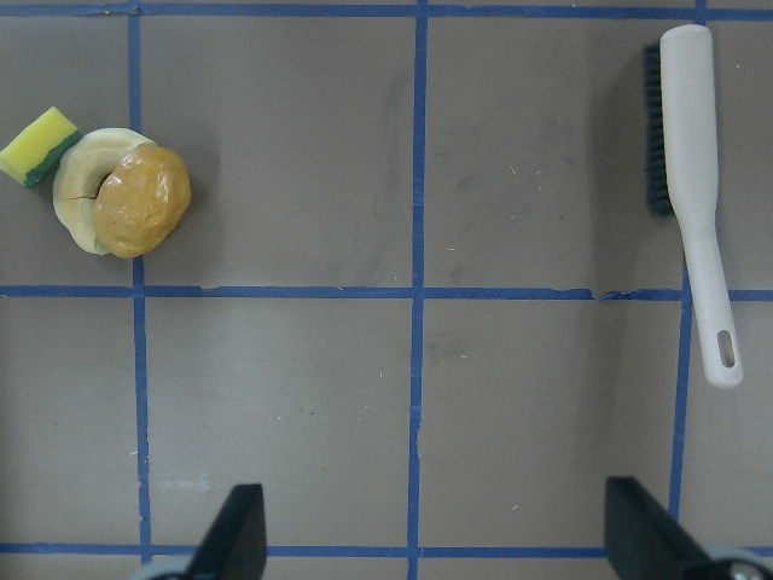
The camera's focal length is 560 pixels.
Let me know the depth of the sponge. Use millimeters. Return JSON.
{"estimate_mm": 435}
gripper to the sponge: go left or go right? Return JSON.
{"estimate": "left"}
how far up or down should you move the gripper, in its own frame, to line up on the sponge (millimeters)? Return JSON. Use signs: + is down.
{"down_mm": -136}
